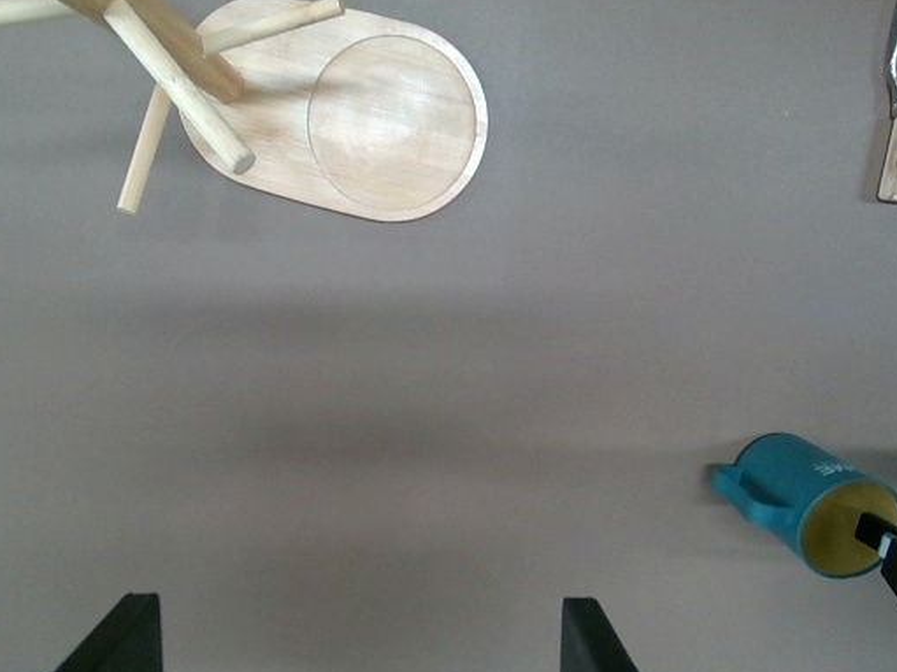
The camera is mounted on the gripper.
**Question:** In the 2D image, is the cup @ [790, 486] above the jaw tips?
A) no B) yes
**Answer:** B) yes

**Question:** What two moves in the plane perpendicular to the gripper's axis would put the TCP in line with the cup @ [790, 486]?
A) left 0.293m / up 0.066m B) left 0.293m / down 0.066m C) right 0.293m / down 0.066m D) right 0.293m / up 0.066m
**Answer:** C) right 0.293m / down 0.066m

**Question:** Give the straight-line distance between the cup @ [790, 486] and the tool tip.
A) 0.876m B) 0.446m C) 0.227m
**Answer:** B) 0.446m

